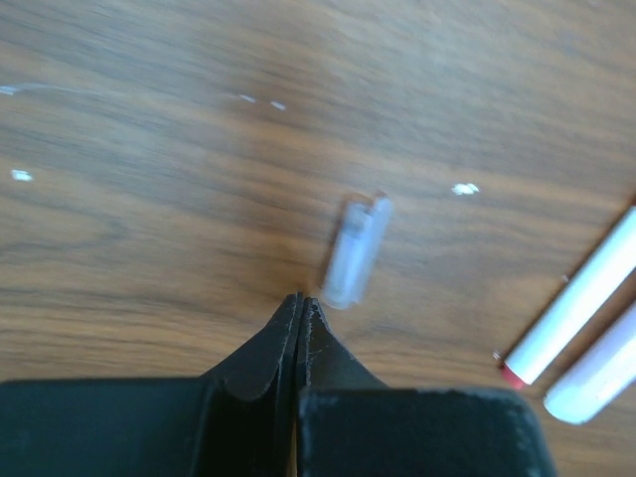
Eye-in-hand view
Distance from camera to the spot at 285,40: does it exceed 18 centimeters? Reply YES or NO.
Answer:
NO
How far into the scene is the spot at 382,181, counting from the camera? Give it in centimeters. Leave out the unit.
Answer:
13.8
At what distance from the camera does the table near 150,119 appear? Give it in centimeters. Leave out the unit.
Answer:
12.1
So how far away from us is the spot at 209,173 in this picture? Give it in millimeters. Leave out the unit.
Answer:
131
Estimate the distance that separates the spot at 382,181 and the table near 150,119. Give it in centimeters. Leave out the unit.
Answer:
7.9
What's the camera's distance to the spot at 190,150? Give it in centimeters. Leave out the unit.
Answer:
12.7
